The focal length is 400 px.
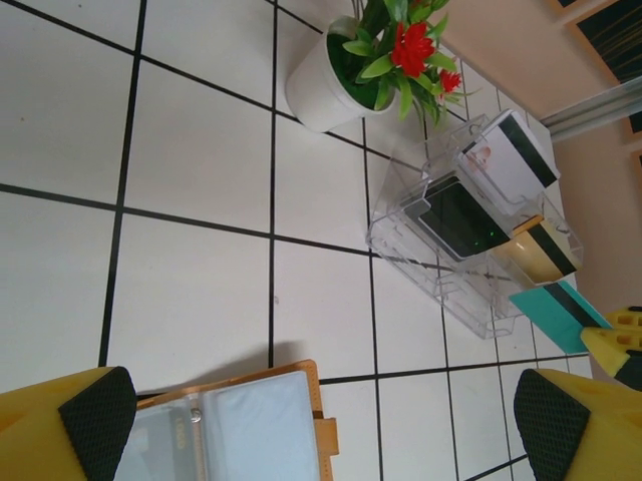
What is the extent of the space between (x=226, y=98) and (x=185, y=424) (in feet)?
0.69

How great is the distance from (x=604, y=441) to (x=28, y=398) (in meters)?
0.10

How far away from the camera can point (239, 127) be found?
0.28m

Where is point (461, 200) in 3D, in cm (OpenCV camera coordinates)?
(11.5, -3.4, 31.8)

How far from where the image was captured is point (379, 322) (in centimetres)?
33.0

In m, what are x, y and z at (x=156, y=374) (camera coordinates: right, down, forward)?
(-0.087, 0.071, 0.212)

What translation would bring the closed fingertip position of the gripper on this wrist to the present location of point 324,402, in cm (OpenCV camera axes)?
(0.2, 7.8, 18.4)

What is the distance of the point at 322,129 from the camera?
0.32 meters

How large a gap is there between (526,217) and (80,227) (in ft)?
1.13

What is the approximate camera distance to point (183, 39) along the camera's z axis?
26.4 cm

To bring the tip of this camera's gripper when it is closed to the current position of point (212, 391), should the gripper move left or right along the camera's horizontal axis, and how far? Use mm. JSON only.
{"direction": "left", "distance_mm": 61}

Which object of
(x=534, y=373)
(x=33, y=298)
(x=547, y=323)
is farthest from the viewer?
(x=547, y=323)

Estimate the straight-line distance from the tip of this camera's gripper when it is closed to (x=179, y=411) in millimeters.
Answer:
147

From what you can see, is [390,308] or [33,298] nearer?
[33,298]

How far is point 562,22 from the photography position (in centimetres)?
53.1

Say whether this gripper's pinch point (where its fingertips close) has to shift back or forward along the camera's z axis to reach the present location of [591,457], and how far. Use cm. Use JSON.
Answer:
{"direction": "back", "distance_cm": 2.4}

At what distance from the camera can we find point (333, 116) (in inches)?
11.75

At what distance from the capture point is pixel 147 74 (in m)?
0.24

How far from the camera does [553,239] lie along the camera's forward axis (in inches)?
14.45

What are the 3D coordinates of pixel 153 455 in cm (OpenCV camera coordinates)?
(-8.2, 10.5, 19.5)

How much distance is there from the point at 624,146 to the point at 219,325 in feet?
2.52

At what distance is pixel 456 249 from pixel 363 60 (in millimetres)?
188

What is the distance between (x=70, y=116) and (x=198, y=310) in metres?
0.13

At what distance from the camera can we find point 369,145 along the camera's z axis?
14.58 inches

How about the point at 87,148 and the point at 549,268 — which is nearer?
the point at 87,148

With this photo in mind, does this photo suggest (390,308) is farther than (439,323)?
No

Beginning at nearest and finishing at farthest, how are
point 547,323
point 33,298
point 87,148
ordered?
point 33,298
point 87,148
point 547,323
